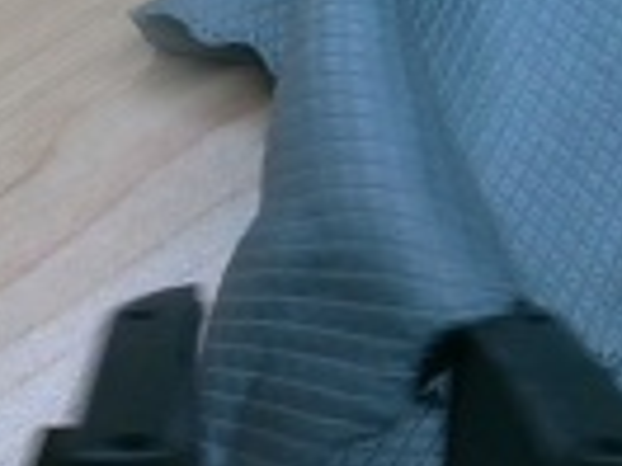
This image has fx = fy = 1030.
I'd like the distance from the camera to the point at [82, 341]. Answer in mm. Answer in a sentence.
Relative to the camera, the point at [82, 341] sits at a depth of 153 mm.
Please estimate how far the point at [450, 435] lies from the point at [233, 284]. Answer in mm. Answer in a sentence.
The distance of the point at [450, 435] from the point at [233, 284] is about 34 mm.
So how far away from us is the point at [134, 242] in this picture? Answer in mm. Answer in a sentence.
The point at [134, 242] has a depth from the camera of 163 mm.
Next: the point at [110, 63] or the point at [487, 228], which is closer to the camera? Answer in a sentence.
Looking at the point at [110, 63] and the point at [487, 228], what sits nearer the lens is the point at [487, 228].
